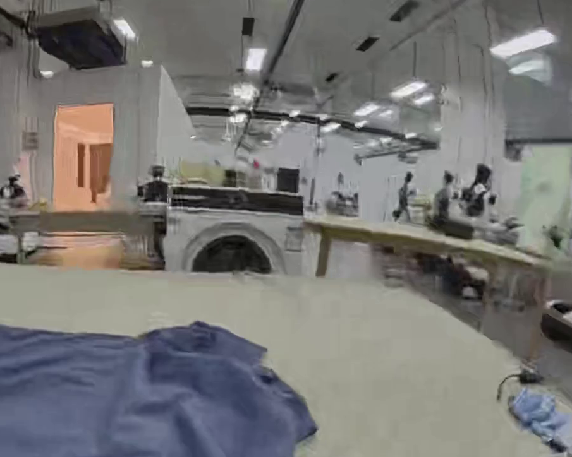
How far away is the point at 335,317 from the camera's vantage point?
828 mm

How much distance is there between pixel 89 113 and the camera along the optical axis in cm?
592.0

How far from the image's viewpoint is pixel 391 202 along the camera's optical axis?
7775 mm

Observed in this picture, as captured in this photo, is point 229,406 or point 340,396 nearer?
point 229,406

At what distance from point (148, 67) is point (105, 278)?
621.5cm

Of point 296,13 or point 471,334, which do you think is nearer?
point 471,334

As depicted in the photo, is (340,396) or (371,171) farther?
(371,171)

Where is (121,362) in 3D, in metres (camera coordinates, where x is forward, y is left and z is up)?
(0.443, 0.230, -0.188)

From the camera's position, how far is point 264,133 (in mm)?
8574

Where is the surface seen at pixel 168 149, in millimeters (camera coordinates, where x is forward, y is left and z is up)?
(6995, 2262, 1674)

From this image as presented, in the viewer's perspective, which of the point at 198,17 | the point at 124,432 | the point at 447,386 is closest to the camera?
the point at 124,432

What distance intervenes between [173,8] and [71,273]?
849.4cm

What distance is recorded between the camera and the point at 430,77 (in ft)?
25.48

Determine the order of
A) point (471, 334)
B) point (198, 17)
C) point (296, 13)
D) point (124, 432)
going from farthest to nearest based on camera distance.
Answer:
point (198, 17), point (296, 13), point (471, 334), point (124, 432)

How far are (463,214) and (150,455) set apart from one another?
4.70 m

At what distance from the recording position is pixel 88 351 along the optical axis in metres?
0.45

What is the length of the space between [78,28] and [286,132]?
5.26 metres

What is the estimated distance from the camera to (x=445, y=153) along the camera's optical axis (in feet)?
21.61

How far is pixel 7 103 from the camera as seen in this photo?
184.74 inches

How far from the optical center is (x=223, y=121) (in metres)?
8.34

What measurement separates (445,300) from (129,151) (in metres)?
5.42

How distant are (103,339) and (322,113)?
9.01 meters

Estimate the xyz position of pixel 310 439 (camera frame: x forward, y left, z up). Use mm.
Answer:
(373, -41, -239)
